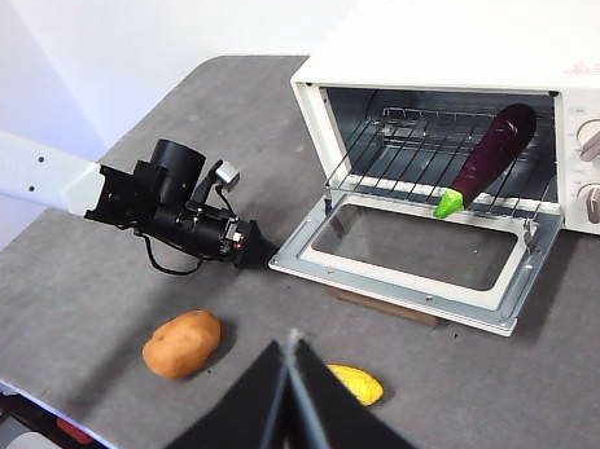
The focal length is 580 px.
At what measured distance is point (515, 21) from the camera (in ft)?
1.988

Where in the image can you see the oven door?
(416,256)

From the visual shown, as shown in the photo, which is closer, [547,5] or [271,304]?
[547,5]

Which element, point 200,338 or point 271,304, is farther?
point 271,304

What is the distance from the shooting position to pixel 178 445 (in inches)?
3.26

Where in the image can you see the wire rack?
(416, 153)

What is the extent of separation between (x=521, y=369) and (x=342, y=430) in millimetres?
523

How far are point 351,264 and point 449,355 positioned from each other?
0.147 metres

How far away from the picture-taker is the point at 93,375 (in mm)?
717

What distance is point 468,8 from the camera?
2.143 feet

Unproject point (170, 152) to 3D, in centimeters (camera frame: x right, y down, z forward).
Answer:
(-15.2, -8.5, 68.7)

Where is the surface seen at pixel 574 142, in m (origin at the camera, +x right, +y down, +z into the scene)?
(0.250, -0.074, 0.541)

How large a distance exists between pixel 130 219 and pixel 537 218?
448mm

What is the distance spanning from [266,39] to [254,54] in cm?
5.4

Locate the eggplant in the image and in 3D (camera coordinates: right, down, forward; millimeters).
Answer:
[490,155], at (197, -71, 612)

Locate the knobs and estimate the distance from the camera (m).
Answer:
[599, 140], 0.517 m

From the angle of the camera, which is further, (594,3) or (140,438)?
(140,438)

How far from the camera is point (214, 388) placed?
65.0 cm

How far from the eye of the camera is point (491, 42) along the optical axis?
23.28 inches

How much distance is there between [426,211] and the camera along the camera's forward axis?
69.3cm

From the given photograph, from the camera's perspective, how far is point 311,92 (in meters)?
0.673
